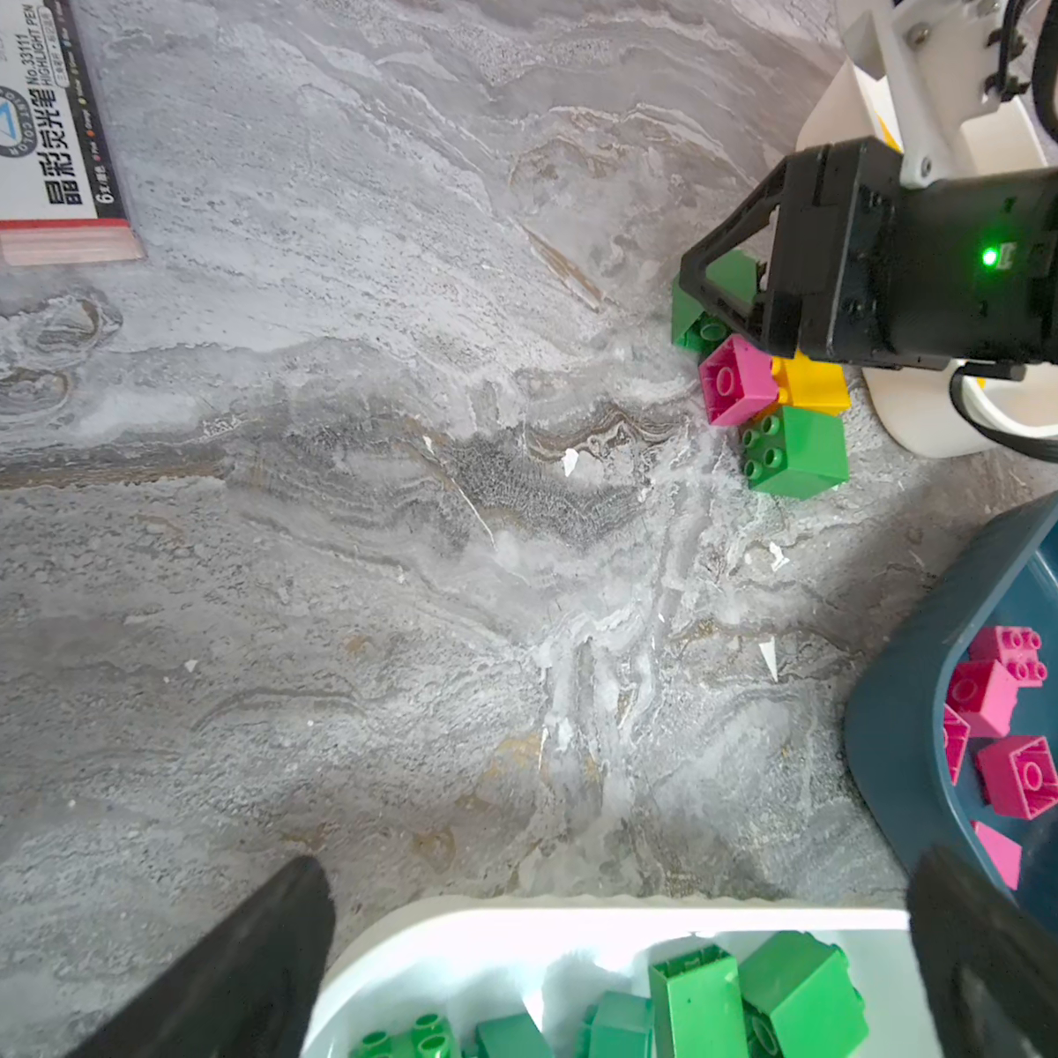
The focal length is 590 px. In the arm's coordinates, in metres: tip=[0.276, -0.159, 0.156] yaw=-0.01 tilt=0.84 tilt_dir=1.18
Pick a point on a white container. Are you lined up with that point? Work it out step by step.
White container: at (479, 960)
Where the gripper would land if lowered straight down: (461, 807)
Error right in the picture ≈ 0.009 m
Error up in the picture ≈ -0.047 m
Picture right, in the arm's axes = (cos(yaw), sin(yaw)) = (cos(-0.01), sin(-0.01)) = (1.000, -0.010)
Picture up, in the arm's axes = (-sin(yaw), cos(yaw)) = (0.010, 1.000)
Move = error right · picture right + error up · picture up = 0.009 · (1.000, -0.010) + (-0.047) · (0.010, 1.000) = (0.009, -0.047) m
Goal = tip + move = (0.276, -0.159) + (0.009, -0.047) = (0.285, -0.206) m
Distance to move = √(0.009² + (-0.047)²) = 0.048 m
Lined up (within 0.02 m)? 0.048 ≥ 0.02, so no
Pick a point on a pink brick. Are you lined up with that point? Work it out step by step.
Pink brick: at (984, 689)
Where the gripper would land if lowered straight down: (461, 807)
Error right in the picture ≈ 0.252 m
Error up in the picture ≈ 0.044 m
Picture right, in the arm's axes = (cos(yaw), sin(yaw)) = (cos(-0.01), sin(-0.01)) = (1.000, -0.010)
Picture up, in the arm's axes = (-sin(yaw), cos(yaw)) = (0.010, 1.000)
Move = error right · picture right + error up · picture up = 0.252 · (1.000, -0.010) + 0.044 · (0.010, 1.000) = (0.252, 0.041) m
Goal = tip + move = (0.276, -0.159) + (0.252, 0.041) = (0.528, -0.118) m
Distance to move = √(0.252² + 0.041²) = 0.255 m
Lined up (within 0.02 m)? 0.255 ≥ 0.02, so no
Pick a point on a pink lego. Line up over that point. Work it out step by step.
Pink lego: at (1019, 773)
Where the gripper would land if lowered straight down: (461, 807)
Error right in the picture ≈ 0.285 m
Error up in the picture ≈ 0.005 m
Picture right, in the arm's axes = (cos(yaw), sin(yaw)) = (cos(-0.01), sin(-0.01)) = (1.000, -0.010)
Picture up, in the arm's axes = (-sin(yaw), cos(yaw)) = (0.010, 1.000)
Move = error right · picture right + error up · picture up = 0.285 · (1.000, -0.010) + 0.005 · (0.010, 1.000) = (0.285, 0.002) m
Goal = tip + move = (0.276, -0.159) + (0.285, 0.002) = (0.561, -0.157) m
Distance to move = √(0.285² + 0.002²) = 0.285 m
Lined up before moving (within 0.02 m)? 0.285 ≥ 0.02, so no
